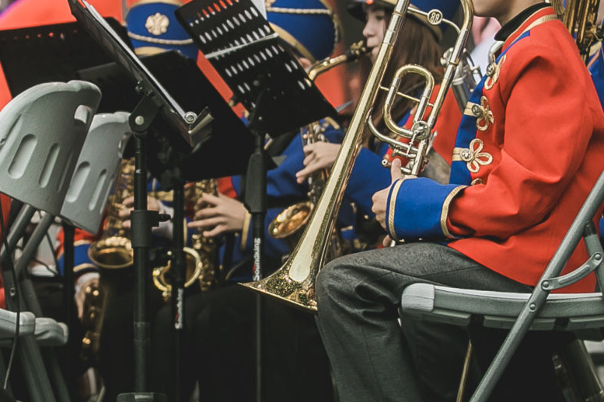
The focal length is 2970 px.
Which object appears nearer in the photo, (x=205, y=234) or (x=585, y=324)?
(x=585, y=324)

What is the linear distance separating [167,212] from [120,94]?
240 cm

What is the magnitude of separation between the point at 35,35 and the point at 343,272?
2.17 meters

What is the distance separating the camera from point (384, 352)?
21.9 ft

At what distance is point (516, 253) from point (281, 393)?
9.71 feet

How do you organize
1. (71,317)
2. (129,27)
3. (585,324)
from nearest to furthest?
1. (585,324)
2. (71,317)
3. (129,27)

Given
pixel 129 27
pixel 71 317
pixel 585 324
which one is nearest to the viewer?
pixel 585 324

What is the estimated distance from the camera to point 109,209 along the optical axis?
35.9ft

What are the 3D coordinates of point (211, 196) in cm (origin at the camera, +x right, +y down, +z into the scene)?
(-31, -1, 1019)

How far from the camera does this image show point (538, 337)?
7.11m

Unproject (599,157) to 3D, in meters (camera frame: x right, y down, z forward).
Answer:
(0.67, -0.10, 6.74)

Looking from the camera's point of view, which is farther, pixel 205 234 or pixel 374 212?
pixel 205 234

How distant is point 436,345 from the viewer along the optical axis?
6.71m

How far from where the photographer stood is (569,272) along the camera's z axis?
6709mm

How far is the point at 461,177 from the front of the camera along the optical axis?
278 inches

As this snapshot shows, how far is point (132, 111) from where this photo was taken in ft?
25.2

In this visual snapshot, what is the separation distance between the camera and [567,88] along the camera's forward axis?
21.7 ft

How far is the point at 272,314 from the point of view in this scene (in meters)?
9.69

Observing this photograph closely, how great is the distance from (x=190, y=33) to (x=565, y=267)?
149cm

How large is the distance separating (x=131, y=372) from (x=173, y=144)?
7.77 ft

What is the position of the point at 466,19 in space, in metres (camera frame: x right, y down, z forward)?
(0.41, -0.46, 7.44)

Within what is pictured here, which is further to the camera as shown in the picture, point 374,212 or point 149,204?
point 149,204

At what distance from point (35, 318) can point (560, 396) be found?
159 cm
